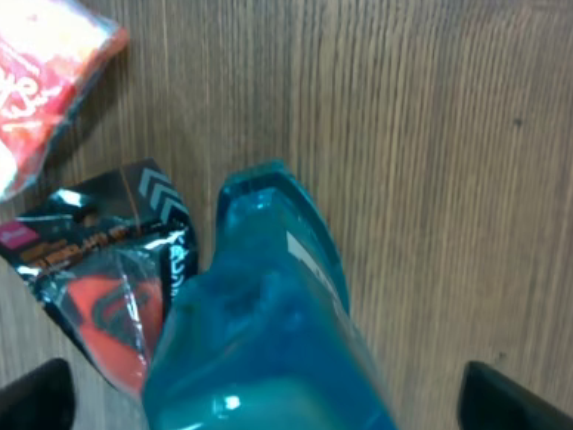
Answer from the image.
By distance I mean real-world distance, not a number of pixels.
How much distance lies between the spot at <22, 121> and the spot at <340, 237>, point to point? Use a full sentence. The segment joining the spot at <22, 121> and the spot at <340, 237> has a length of 12.0cm.
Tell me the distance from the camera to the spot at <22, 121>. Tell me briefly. The spot at <22, 121> is at a depth of 14.7cm.
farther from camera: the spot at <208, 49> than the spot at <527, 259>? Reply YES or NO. NO
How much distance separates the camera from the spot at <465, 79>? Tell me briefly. The spot at <465, 79> lies at roughly 17.7cm from the camera.
